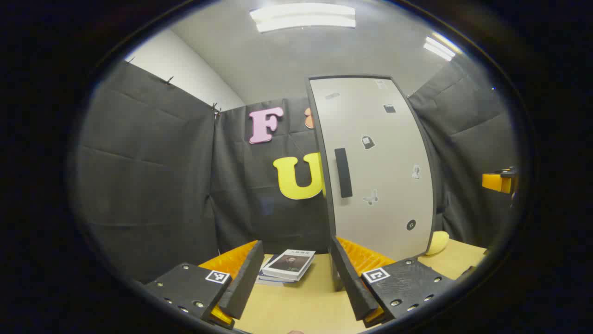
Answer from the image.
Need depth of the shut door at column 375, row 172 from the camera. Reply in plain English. That's 43.5 cm.
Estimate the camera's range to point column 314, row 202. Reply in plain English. Maybe 98.8 cm.
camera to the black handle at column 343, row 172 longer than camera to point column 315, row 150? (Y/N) N
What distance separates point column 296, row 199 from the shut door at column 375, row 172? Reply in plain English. About 65.6 cm apart.
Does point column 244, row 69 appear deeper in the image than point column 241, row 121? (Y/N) Y
